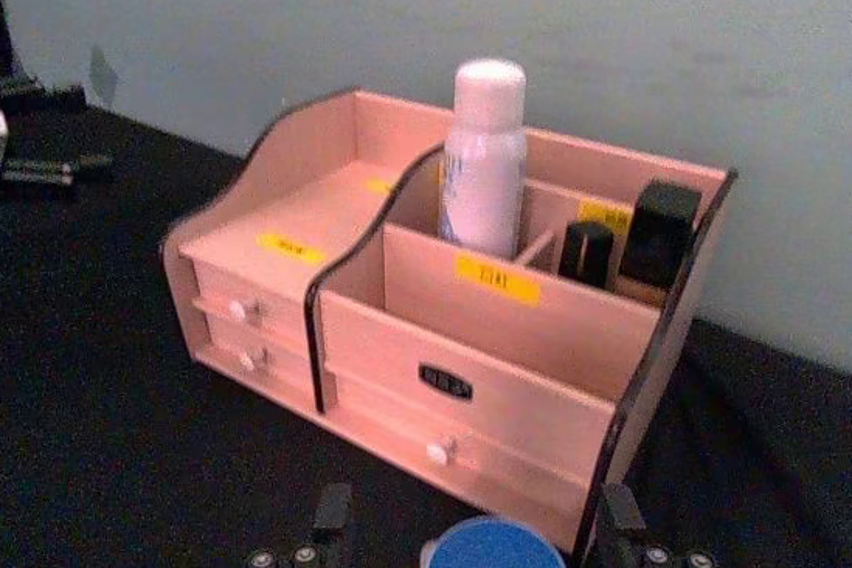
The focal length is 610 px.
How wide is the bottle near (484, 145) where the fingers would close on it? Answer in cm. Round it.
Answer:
4
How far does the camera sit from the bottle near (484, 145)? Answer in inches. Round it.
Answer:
12
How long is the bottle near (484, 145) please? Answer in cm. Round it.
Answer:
10
